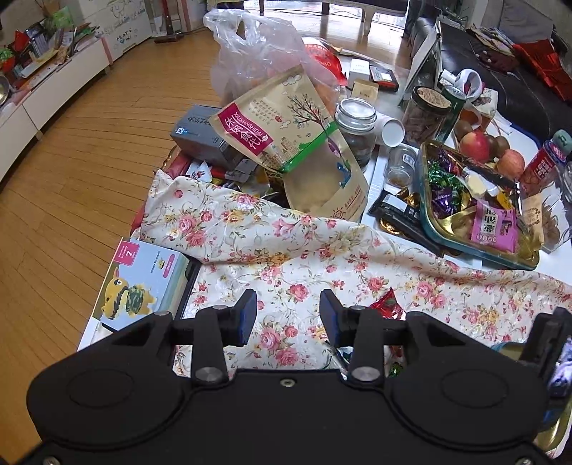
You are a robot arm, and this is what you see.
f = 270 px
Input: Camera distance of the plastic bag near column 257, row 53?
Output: 30 cm
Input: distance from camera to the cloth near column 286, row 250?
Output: 36 cm
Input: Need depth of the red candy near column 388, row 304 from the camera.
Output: 33 cm
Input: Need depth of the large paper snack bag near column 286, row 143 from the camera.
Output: 33 cm
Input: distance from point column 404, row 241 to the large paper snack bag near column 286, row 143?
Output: 23 cm
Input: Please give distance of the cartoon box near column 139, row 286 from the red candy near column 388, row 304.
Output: 34 cm
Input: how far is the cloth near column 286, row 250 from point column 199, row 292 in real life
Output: 14 cm
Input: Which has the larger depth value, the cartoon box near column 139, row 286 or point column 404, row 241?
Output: point column 404, row 241
